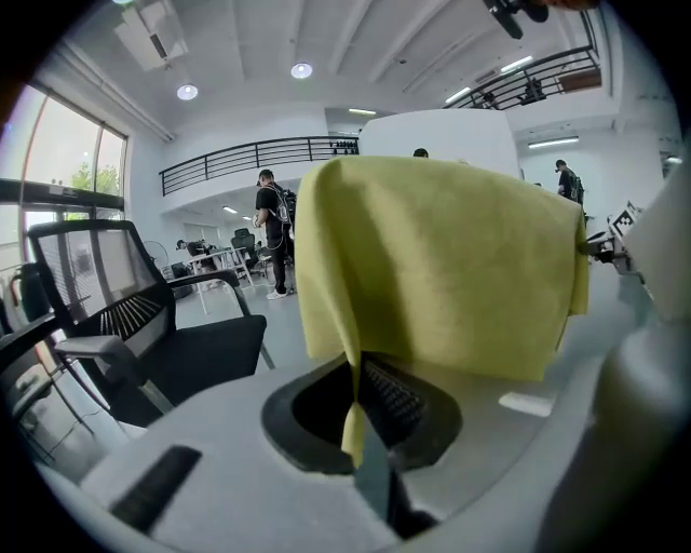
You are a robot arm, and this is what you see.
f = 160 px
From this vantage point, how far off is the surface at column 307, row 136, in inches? About 147.7 in
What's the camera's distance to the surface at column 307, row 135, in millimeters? About 3742 mm
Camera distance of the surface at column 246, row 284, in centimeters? About 292.3 cm
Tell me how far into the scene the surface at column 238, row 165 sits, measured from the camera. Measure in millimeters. About 3331 mm
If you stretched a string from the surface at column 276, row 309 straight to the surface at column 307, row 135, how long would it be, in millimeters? About 4790 mm
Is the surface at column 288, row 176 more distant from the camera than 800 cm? Nope
